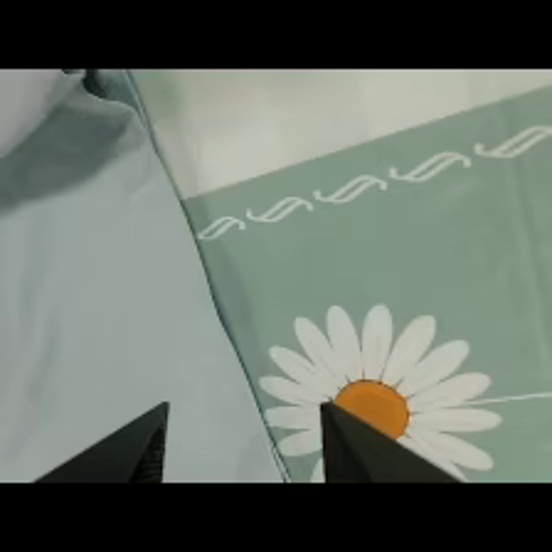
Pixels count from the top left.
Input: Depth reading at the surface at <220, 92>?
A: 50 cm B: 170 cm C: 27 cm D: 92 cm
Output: C
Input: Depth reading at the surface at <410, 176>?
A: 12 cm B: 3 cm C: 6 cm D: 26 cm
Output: D
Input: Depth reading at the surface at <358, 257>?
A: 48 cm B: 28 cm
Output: B
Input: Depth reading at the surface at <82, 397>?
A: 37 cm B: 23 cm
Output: A
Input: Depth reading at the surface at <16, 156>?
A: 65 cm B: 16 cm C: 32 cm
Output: C
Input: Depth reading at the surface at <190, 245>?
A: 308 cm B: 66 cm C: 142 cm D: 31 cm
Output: D
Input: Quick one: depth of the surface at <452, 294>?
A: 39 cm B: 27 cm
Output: B
